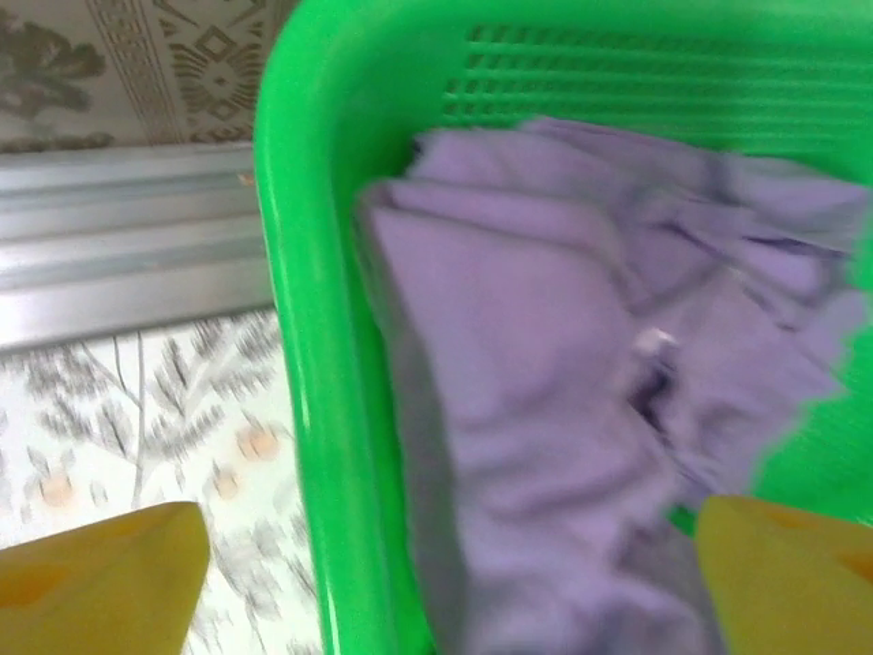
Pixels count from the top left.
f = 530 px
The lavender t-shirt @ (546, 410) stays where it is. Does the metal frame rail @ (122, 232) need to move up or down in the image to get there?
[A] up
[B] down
B
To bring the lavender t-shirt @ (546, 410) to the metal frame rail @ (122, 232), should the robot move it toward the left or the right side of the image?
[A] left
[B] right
A
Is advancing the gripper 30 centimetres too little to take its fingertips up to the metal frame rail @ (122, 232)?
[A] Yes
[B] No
B
